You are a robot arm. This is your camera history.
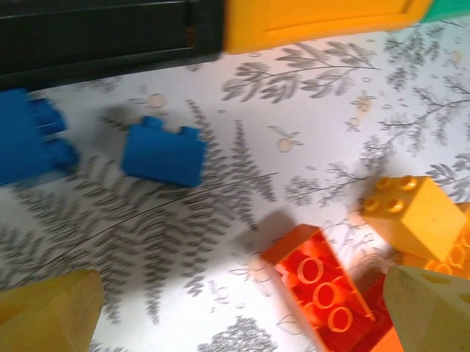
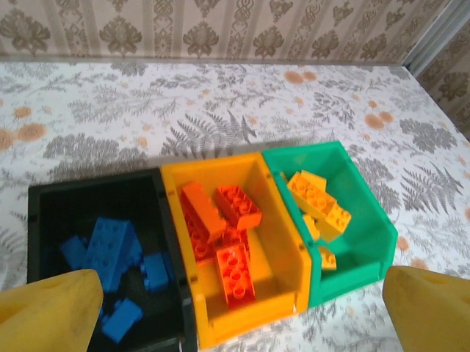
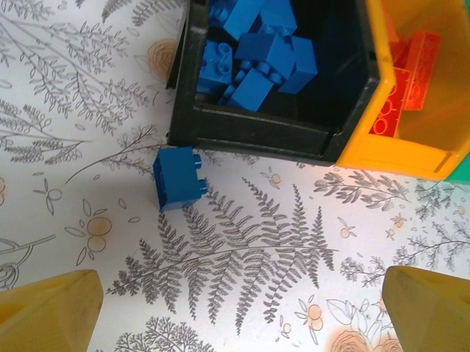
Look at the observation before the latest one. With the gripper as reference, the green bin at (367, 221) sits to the right.
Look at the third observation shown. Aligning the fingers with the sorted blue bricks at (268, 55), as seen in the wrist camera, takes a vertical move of 0.062 m up.
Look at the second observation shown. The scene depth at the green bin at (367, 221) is 0.354 m.
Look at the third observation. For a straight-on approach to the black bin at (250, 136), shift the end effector 0.006 m to the right and 0.017 m up.
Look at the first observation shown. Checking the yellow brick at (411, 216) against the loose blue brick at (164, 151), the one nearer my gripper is the loose blue brick.
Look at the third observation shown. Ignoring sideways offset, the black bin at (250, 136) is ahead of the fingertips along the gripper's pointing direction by 0.102 m.
